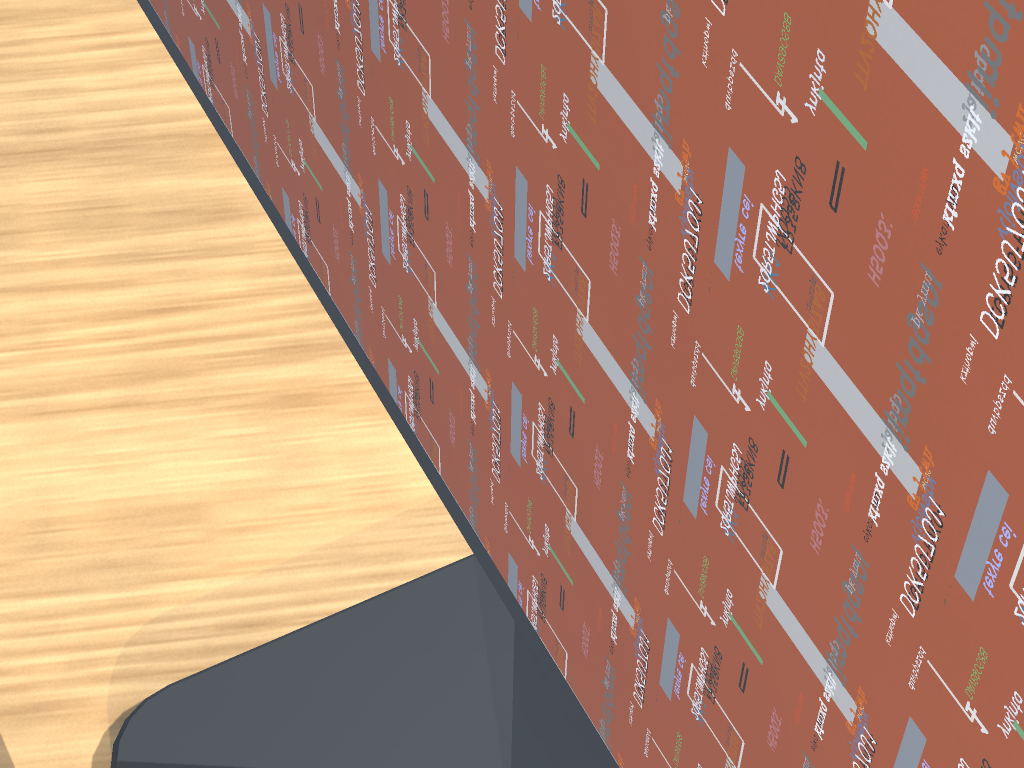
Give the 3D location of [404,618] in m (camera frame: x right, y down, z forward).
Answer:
(-0.031, 0.067, 0.621)

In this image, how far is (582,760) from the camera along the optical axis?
0.492 meters

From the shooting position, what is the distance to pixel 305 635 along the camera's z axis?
0.617 metres

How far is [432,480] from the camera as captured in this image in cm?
48.3

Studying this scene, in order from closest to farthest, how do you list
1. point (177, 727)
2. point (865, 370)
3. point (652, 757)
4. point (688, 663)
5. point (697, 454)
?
1. point (865, 370)
2. point (697, 454)
3. point (688, 663)
4. point (652, 757)
5. point (177, 727)

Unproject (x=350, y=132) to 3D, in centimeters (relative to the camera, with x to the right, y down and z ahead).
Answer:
(-3.3, -5.1, 43.7)

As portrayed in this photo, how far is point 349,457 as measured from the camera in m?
0.668

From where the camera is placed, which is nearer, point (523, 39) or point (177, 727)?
point (523, 39)

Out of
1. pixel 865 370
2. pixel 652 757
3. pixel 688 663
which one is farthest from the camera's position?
pixel 652 757

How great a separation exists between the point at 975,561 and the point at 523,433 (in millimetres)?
156

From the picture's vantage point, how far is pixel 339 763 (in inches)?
23.32

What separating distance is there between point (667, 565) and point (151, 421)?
34.5cm

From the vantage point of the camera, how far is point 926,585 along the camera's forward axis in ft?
0.898

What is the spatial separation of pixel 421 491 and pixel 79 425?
11.0 centimetres

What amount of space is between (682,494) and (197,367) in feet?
1.216

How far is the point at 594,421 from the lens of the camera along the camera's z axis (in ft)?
1.202

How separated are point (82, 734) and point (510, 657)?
0.122 meters

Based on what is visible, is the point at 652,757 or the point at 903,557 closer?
the point at 903,557

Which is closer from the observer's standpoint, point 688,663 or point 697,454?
point 697,454

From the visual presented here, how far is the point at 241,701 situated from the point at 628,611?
24.1 centimetres

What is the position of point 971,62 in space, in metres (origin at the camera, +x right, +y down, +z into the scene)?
(0.047, -0.033, 0.220)

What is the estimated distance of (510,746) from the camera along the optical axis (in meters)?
0.596

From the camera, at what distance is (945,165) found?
0.760 feet
